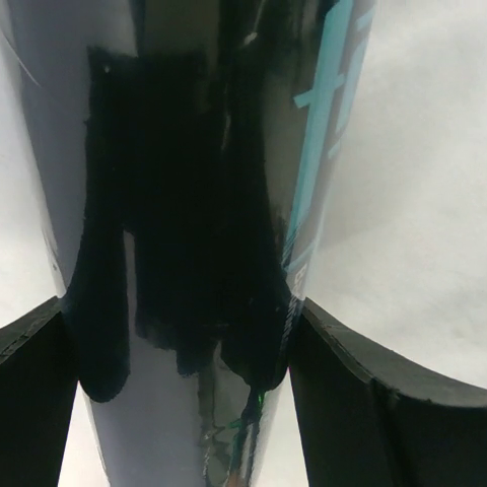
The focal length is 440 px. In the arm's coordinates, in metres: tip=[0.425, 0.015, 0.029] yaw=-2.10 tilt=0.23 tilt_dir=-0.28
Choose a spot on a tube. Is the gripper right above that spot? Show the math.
Tube: pixel (208, 183)
Where the gripper would land: (184, 298)
Gap right in the image ≈ 0.010 m
Gap up in the image ≈ 0.066 m
Image right, in the arm's axes = (cos(yaw), sin(yaw)) = (cos(-2.10), sin(-2.10)) = (-0.505, -0.863)
Image up, in the arm's axes = (-sin(yaw), cos(yaw)) = (0.863, -0.505)
Move = gap right × image right + gap up × image up = 0.010 × (-0.505, -0.863) + 0.066 × (0.863, -0.505) = (0.052, -0.042) m
Goal = tip + move = (0.425, 0.015) + (0.052, -0.042) = (0.477, -0.027) m
Length of the move = √(0.052² + (-0.042)²) = 0.067 m
Lined up (within 0.02 m)? 0.067 ≥ 0.02, so no
